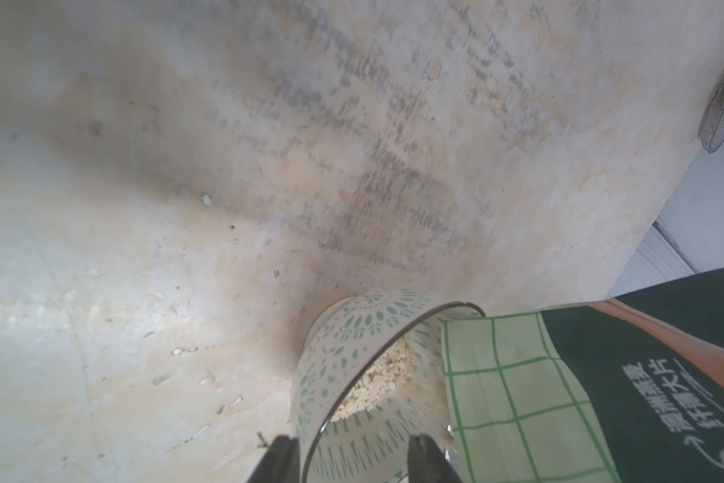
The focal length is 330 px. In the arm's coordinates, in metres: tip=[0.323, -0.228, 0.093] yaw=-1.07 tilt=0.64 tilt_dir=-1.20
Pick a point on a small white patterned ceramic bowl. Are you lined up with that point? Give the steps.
Small white patterned ceramic bowl: at (354, 452)
Where the gripper would land if it went straight down: (240, 298)
Offset right in the picture ~ 0.035 m
Offset up in the picture ~ -0.094 m
Picture right, in the arm's axes = (cos(yaw), sin(yaw)) = (cos(-1.07), sin(-1.07)) = (0.480, -0.877)
Picture up, in the arm's axes = (-sin(yaw), cos(yaw)) = (0.877, 0.480)
Move = offset right * picture right + offset up * picture up = 0.035 * (0.480, -0.877) + (-0.094) * (0.877, 0.480) = (-0.066, -0.076) m
Target = tip + move = (0.323, -0.228) + (-0.066, -0.076) = (0.257, -0.304) m
Distance to move = sqrt((-0.066)**2 + (-0.076)**2) = 0.101 m
Lined up (within 0.02 m)? 0.101 >= 0.02, so no
